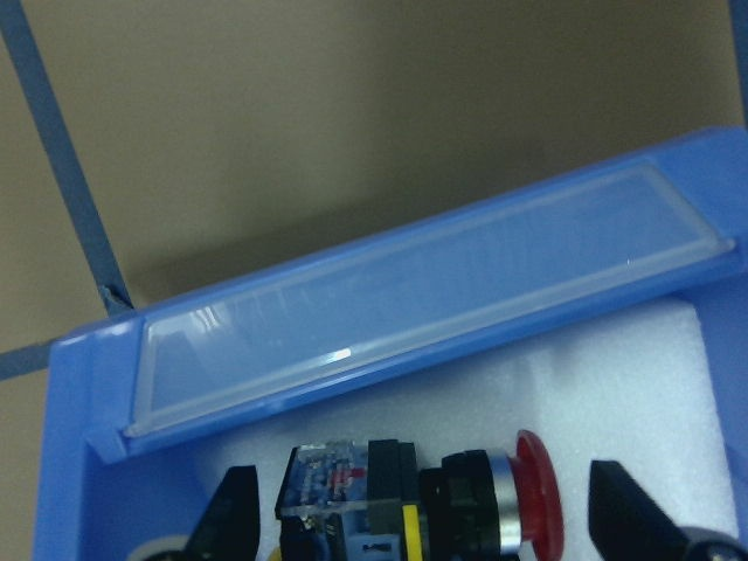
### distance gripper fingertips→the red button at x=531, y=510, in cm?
That's about 3.3 cm.

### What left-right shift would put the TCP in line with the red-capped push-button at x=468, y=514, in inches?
From here, 0.5 in to the right.

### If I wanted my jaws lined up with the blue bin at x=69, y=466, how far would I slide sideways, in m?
Something like 0.088 m to the left.

